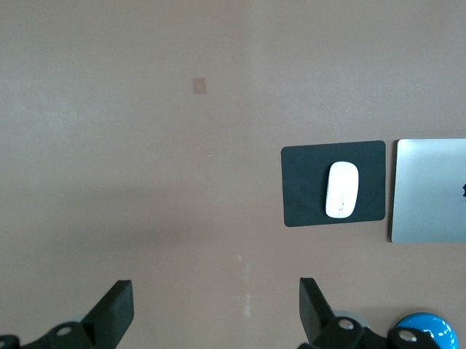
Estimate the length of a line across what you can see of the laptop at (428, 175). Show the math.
Physical span ≈ 21.3 cm
Edge pixels: (428, 139), (428, 241)
Span in the image = 241 - 139 = 102 px
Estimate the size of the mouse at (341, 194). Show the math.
Physical span ≈ 11.5 cm
Edge pixels: (339, 218), (345, 161)
Span in the image = √((345 - 339)² + (218 - 161)²) = 57 px
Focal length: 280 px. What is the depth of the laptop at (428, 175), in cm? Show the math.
Distance from the camera = focal length · physical span / span in the image = 280 · 21.3 / 102 = 58.5 cm
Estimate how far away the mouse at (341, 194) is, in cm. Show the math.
Distance from the camera = focal length · physical span / span in the image = 280 · 11.5 / 57 = 56.5 cm
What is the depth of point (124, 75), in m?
0.527
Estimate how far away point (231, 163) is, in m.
0.554
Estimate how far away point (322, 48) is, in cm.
52.5
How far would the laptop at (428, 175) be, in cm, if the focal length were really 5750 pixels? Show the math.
Distance from the camera = focal length · physical span / span in the image = 5750 · 21.3 / 102 = 1200.7 cm
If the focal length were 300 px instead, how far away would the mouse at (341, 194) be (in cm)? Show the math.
Distance from the camera = focal length · physical span / span in the image = 300 · 11.5 / 57 = 60.5 cm
